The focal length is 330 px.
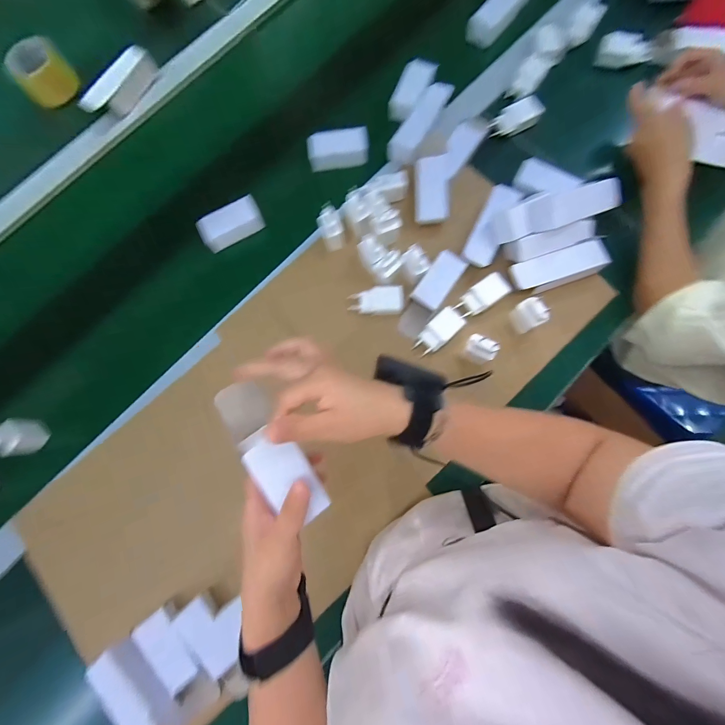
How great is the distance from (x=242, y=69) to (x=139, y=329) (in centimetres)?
54.9

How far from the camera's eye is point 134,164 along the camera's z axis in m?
0.611

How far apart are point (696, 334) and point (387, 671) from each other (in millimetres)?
510

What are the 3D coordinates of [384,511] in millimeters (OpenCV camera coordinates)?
(29, 202, 451)

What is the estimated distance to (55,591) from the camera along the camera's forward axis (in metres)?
0.455

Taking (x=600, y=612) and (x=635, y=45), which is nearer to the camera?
(x=600, y=612)

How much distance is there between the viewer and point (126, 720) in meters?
0.392

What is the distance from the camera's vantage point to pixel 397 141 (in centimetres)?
55.1

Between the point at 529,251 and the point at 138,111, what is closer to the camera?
the point at 529,251

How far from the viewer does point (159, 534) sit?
51.9cm

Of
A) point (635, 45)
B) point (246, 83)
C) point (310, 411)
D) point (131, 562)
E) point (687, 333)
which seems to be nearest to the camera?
point (310, 411)

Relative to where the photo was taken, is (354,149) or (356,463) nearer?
(356,463)

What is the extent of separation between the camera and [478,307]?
0.495 meters

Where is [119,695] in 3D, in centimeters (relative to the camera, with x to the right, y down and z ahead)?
(-29.0, 39.7, 39.9)

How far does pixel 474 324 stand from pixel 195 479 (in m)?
0.513

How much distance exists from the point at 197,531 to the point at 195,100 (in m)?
0.788

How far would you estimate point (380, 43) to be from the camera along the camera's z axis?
64.7 cm

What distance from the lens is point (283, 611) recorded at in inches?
10.89

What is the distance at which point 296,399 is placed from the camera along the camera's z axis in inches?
10.40

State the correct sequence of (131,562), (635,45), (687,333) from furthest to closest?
1. (635,45)
2. (131,562)
3. (687,333)

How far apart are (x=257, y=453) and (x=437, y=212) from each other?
437 mm

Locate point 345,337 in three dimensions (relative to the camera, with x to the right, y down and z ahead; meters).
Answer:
(-0.026, -0.037, 0.500)

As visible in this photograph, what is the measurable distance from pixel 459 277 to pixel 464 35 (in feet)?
1.530
